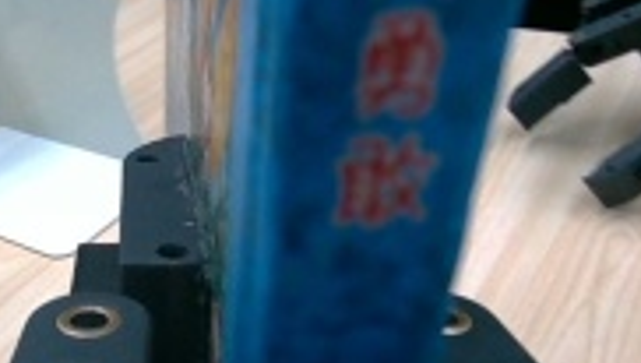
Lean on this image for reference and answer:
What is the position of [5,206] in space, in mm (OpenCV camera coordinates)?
(-161, 12, 372)

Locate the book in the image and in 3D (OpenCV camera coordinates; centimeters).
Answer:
(339, 153), at (0.1, -0.2, 4.7)

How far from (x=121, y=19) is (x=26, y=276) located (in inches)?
13.38

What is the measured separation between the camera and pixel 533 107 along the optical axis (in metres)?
0.422

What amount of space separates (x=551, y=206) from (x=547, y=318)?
8.5cm

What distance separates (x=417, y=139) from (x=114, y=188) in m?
0.356

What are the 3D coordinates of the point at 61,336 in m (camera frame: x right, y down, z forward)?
(-0.025, 0.015, 0.071)

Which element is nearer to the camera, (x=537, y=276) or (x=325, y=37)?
(x=325, y=37)

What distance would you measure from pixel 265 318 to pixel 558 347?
269 millimetres

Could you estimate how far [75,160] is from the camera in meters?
0.411

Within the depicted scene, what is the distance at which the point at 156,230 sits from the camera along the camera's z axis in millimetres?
91

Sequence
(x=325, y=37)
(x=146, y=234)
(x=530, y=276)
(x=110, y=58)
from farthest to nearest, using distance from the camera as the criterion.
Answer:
(x=110, y=58), (x=530, y=276), (x=146, y=234), (x=325, y=37)

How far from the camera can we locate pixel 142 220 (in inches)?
3.68

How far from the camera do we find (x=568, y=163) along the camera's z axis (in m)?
0.419

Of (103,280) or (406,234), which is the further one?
(103,280)

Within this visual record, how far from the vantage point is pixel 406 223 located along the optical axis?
0.050 metres

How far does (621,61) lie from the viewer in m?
0.530

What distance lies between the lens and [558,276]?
13.24 inches
